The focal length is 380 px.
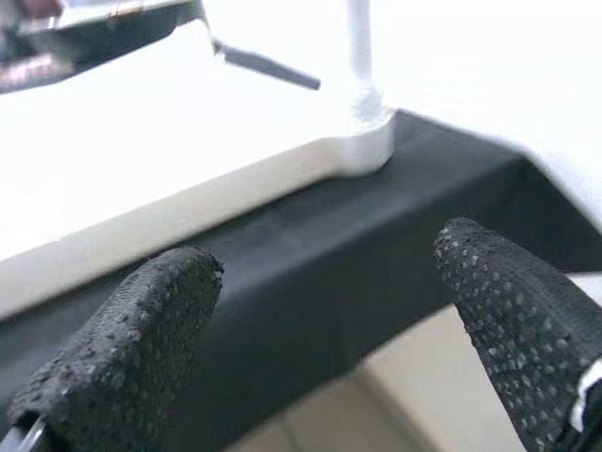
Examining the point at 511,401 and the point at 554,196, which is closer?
the point at 511,401

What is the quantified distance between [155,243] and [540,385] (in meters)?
0.22

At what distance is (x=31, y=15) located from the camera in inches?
35.78

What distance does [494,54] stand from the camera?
0.31 meters

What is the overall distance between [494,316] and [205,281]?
6.4cm

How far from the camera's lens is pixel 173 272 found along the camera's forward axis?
7.8cm

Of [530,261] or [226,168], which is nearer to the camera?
[530,261]

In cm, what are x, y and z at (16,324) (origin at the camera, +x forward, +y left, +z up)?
(20.8, 15.8, -5.4)

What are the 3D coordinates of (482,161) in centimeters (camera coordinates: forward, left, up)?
(29.9, -14.1, 5.1)

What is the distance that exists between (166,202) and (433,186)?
0.18 metres

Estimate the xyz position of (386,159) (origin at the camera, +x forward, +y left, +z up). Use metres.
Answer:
(0.294, -0.063, 0.051)

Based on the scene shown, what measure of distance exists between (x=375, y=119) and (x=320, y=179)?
5.7cm

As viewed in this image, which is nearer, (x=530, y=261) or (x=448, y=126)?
(x=530, y=261)

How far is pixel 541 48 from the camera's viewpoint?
279mm

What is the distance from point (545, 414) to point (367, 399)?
86.5 cm

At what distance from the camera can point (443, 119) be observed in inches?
14.95

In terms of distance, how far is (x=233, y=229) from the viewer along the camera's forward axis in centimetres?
25.4

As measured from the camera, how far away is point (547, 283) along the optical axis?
0.07 m

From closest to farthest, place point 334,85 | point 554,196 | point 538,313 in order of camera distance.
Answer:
point 538,313 → point 334,85 → point 554,196

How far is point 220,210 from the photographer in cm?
25.3

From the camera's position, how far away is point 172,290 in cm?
7.5

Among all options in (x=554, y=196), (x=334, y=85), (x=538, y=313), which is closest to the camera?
(x=538, y=313)

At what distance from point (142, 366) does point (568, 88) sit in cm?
32.8
